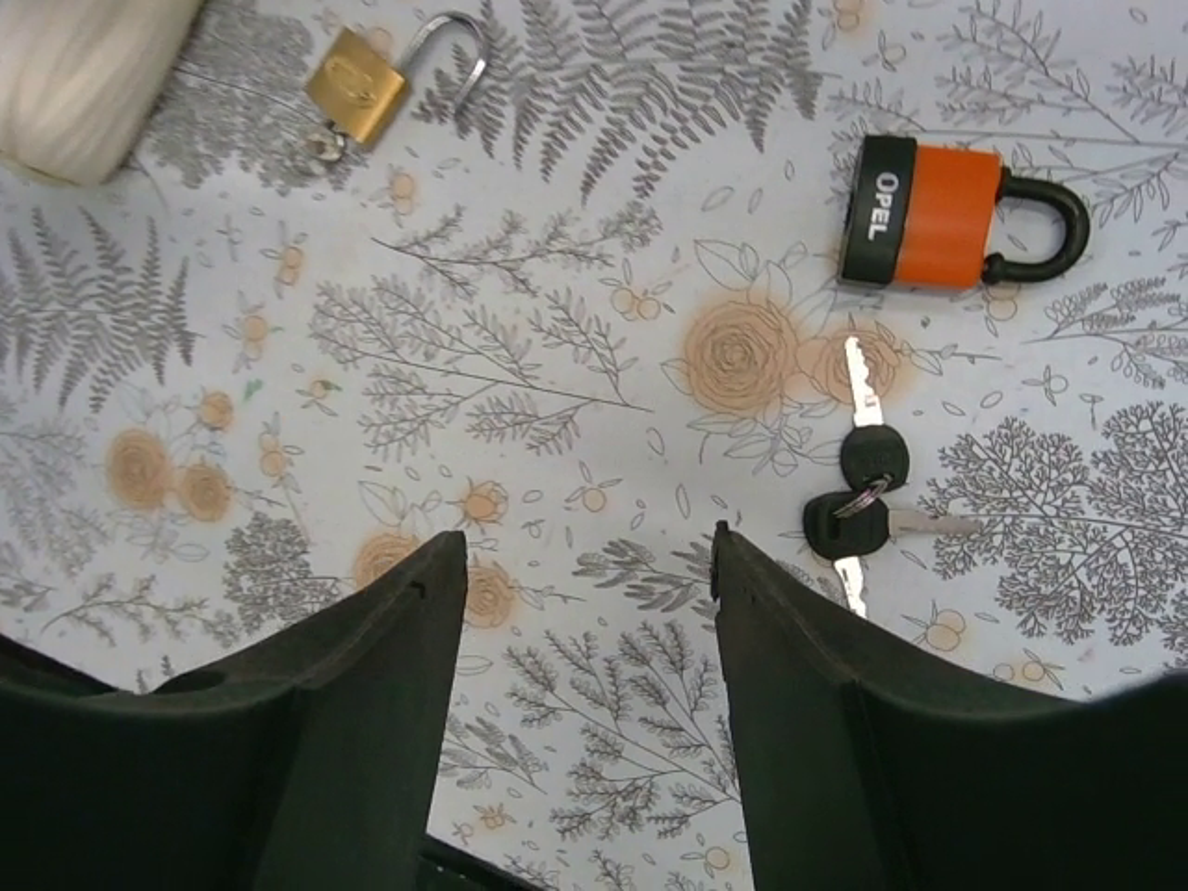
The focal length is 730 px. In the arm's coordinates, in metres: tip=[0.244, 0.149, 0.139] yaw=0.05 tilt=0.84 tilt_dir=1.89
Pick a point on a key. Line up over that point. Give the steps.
Key: at (877, 459)
Spot straight below the gripper: (693, 482)
Gap right in the picture ~ 0.064 m
Gap up in the picture ~ 0.010 m
Picture right, in the arm's axes = (cos(yaw), sin(yaw)) = (cos(0.05), sin(0.05)) = (0.999, 0.050)
Picture up, in the arm's axes = (-sin(yaw), cos(yaw)) = (-0.050, 0.999)
Move = gap right * picture right + gap up * picture up = 0.064 * (0.999, 0.050) + 0.010 * (-0.050, 0.999) = (0.063, 0.013) m
New position = tip + move = (0.244, 0.149) + (0.063, 0.013) = (0.307, 0.162) m
Length of the move = sqrt(0.063**2 + 0.013**2) = 0.064 m
Lined up before moving (within 0.02 m)? 0.064 >= 0.02, so no
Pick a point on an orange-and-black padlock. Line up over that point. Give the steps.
Orange-and-black padlock: at (921, 203)
Spot straight below the gripper: (693, 482)
Gap right in the picture ~ 0.074 m
Gap up in the picture ~ 0.090 m
Picture right, in the arm's axes = (cos(yaw), sin(yaw)) = (cos(0.05), sin(0.05)) = (0.999, 0.050)
Picture up, in the arm's axes = (-sin(yaw), cos(yaw)) = (-0.050, 0.999)
Move = gap right * picture right + gap up * picture up = 0.074 * (0.999, 0.050) + 0.090 * (-0.050, 0.999) = (0.069, 0.094) m
New position = tip + move = (0.244, 0.149) + (0.069, 0.094) = (0.313, 0.243) m
Length of the move = sqrt(0.069**2 + 0.094**2) = 0.117 m
Lined up before moving (within 0.02 m)? 0.117 >= 0.02, so no
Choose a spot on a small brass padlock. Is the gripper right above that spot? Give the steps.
Small brass padlock: at (357, 88)
Spot straight below the gripper: (693, 482)
Gap right in the picture ~ -0.132 m
Gap up in the picture ~ 0.155 m
Picture right, in the arm's axes = (cos(yaw), sin(yaw)) = (cos(0.05), sin(0.05)) = (0.999, 0.050)
Picture up, in the arm's axes = (-sin(yaw), cos(yaw)) = (-0.050, 0.999)
Move = gap right * picture right + gap up * picture up = -0.132 * (0.999, 0.050) + 0.155 * (-0.050, 0.999) = (-0.140, 0.148) m
New position = tip + move = (0.244, 0.149) + (-0.140, 0.148) = (0.104, 0.297) m
Length of the move = sqrt((-0.140)**2 + 0.148**2) = 0.204 m
Lined up (within 0.02 m)? 0.204 >= 0.02, so no
